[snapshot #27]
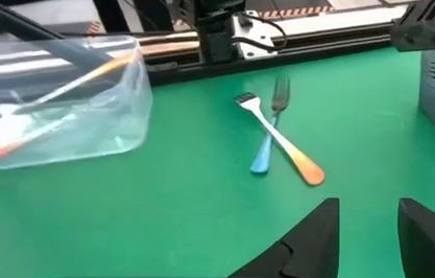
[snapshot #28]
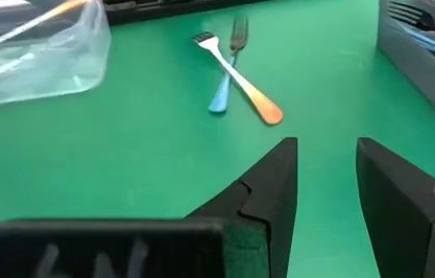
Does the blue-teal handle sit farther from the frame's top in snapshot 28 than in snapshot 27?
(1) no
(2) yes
(1)
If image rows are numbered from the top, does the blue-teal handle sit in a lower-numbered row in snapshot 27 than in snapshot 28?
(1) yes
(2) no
(2)
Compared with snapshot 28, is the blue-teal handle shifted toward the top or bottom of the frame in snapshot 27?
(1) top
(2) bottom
(2)
